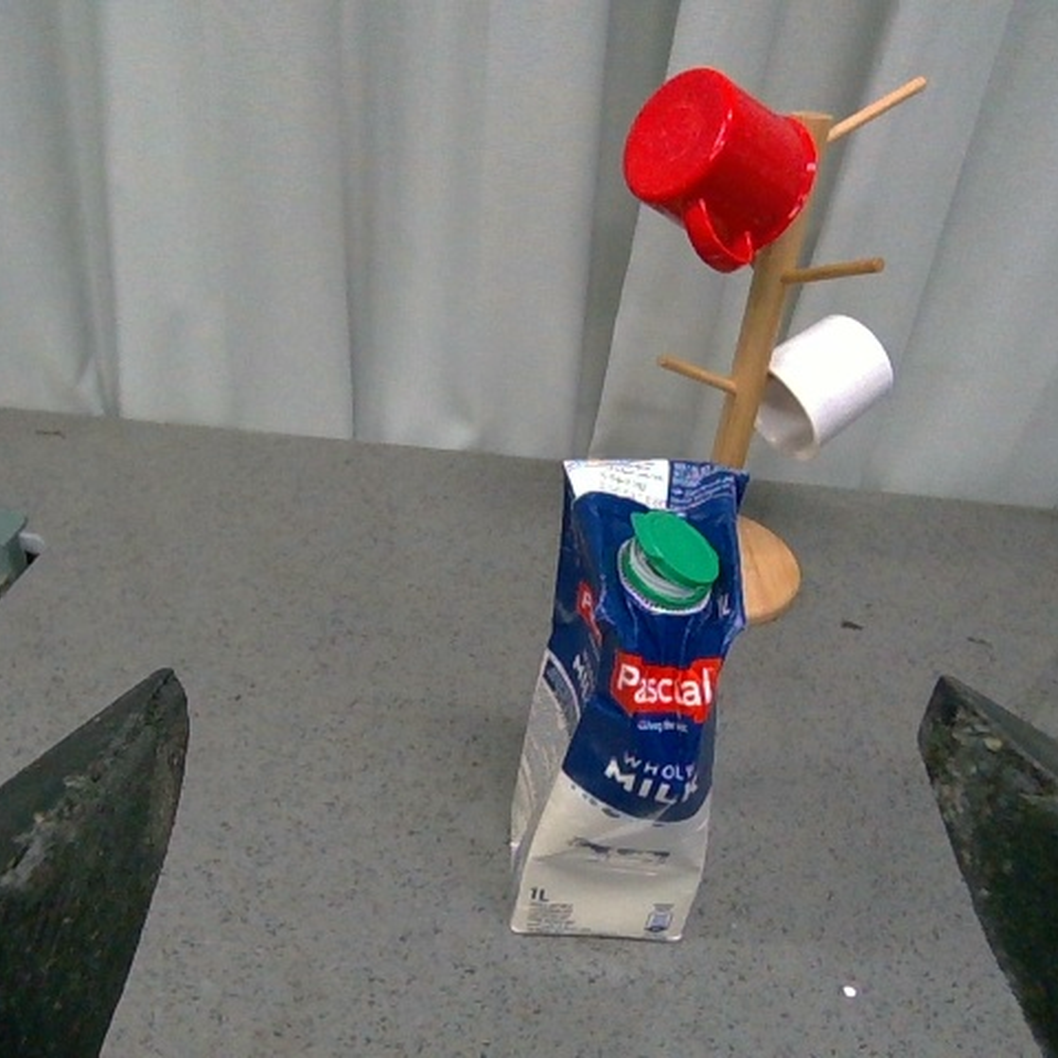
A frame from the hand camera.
So how long's the red cup @ (715,159)?

That's around 93 mm.

gripper aperture needed for the red cup @ (715,159)?

65 mm wide.

